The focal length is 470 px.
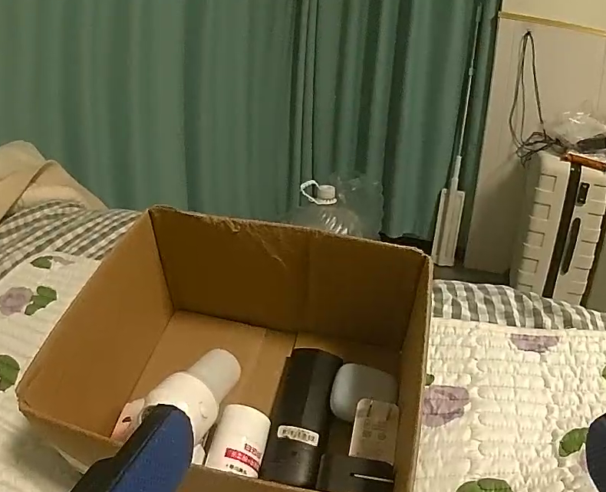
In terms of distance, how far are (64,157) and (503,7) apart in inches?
67.84

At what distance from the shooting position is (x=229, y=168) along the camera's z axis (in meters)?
1.873

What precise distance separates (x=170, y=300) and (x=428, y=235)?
6.324 ft

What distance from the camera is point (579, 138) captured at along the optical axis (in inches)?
54.74

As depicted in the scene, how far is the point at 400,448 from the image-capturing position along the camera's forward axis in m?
0.239

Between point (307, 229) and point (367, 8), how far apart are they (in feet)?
6.478

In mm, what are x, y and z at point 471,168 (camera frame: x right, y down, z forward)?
(728, -346, 1965)

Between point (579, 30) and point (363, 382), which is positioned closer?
point (363, 382)

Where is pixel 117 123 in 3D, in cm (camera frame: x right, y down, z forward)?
(-56.5, -36.4, 131.4)

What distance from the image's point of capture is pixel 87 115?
47.23 inches

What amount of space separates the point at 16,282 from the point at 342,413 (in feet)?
1.237

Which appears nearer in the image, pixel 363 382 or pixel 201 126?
pixel 363 382

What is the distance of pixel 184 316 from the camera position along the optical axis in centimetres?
40.9

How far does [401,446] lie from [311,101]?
2.094 metres

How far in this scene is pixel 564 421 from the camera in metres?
0.297

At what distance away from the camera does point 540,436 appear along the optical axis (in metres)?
0.290

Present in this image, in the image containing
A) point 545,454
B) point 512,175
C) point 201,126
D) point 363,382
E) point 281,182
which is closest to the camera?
point 545,454

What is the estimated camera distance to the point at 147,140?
4.648 feet

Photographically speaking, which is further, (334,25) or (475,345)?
(334,25)

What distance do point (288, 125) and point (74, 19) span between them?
4.265 ft

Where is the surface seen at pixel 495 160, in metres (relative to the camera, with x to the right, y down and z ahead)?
(0.817, -0.378, 1.893)

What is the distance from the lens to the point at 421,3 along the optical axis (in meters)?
1.835

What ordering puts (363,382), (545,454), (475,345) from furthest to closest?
(475,345)
(363,382)
(545,454)
